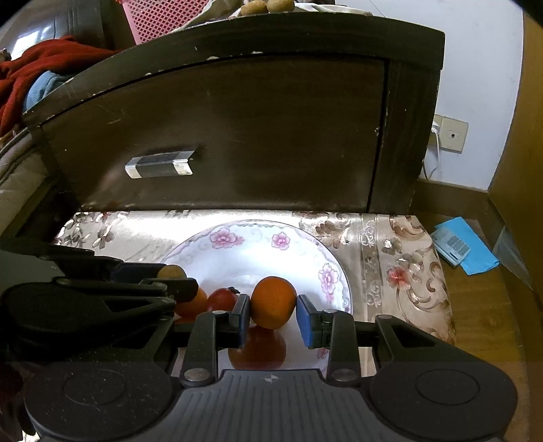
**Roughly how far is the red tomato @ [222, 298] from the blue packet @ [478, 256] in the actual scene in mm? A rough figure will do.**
Straight line: 684 mm.

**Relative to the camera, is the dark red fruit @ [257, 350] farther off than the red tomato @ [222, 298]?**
Nope.

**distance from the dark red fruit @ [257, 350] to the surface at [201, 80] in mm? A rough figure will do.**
About 217 mm.

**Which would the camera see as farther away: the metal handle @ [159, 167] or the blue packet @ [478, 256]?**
The farther one is the blue packet.

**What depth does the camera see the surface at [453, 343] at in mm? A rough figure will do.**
The surface at [453, 343] sits about 163 mm away.

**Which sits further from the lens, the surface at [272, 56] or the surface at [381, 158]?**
The surface at [381, 158], it's more distant.

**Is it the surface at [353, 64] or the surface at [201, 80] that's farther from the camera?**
The surface at [201, 80] sits farther back.

